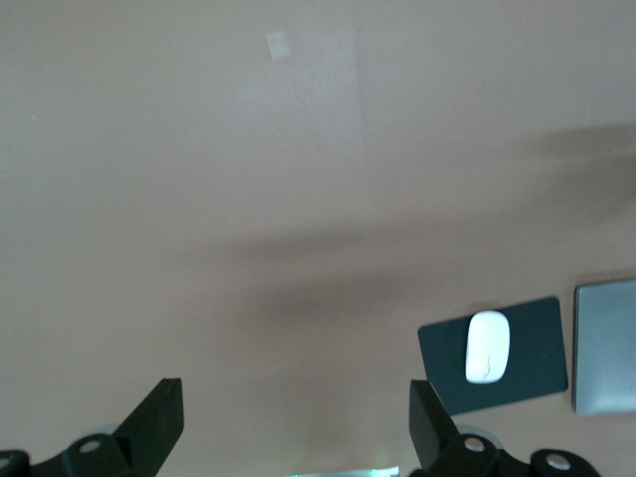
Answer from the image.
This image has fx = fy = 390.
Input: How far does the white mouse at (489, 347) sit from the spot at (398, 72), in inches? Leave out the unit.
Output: 15.5
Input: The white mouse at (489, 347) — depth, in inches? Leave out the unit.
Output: 21.5
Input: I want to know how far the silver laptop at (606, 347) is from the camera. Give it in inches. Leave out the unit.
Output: 21.9
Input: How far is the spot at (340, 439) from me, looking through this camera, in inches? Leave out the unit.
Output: 24.0
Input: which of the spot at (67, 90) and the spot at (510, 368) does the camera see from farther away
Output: spot at (510, 368)
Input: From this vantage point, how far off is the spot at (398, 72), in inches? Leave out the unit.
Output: 18.6
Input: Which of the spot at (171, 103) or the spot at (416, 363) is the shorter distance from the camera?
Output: spot at (171, 103)
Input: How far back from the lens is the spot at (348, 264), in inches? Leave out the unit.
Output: 21.1
